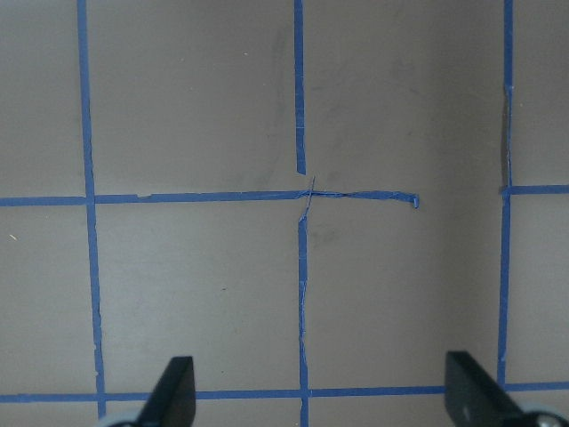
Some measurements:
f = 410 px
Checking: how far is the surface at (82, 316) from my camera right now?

49.0cm

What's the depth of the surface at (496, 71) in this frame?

46.4cm

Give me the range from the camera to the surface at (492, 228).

48.1cm

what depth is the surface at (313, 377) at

49.8cm

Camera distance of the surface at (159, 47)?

46.1cm

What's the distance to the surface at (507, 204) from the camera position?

47.9cm

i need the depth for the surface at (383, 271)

48.6cm

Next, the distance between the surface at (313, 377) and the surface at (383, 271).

15.4cm

